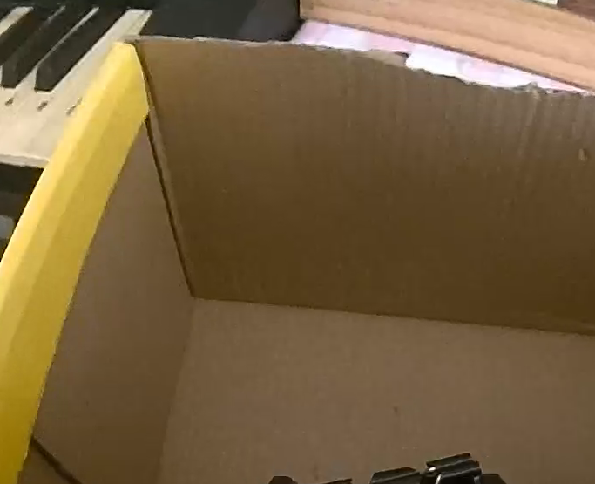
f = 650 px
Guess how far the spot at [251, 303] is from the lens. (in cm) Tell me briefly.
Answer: 24 centimeters.
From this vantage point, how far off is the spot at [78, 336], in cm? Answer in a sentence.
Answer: The spot at [78, 336] sits about 14 centimeters away.
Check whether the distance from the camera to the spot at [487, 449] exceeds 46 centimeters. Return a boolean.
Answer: false
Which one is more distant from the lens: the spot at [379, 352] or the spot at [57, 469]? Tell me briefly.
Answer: The spot at [379, 352], I'd say.
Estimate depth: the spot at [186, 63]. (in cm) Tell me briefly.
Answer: Estimated at 16 centimeters.
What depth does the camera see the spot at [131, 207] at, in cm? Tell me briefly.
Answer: Somewhere near 17 centimeters.
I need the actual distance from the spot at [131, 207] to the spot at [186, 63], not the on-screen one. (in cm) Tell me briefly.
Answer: 4 centimeters or so.
